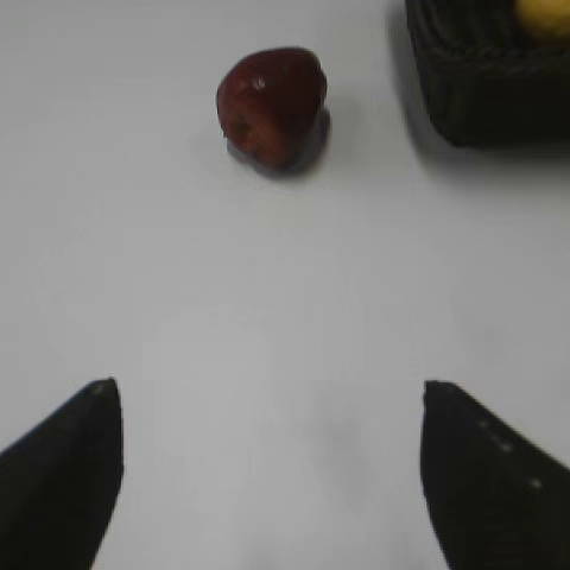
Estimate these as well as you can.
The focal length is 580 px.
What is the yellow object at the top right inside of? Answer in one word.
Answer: Basket
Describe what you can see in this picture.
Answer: A dark red apple sits on a pale grey surface near a dark basket holding something yellow, with the two dark fingers of your gripper at the bottom.
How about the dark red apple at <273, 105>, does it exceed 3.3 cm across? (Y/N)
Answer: Y
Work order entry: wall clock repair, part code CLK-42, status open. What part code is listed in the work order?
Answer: The part code listed is CLK-42.
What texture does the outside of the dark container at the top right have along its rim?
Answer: It has a woven, braided texture along its rim.
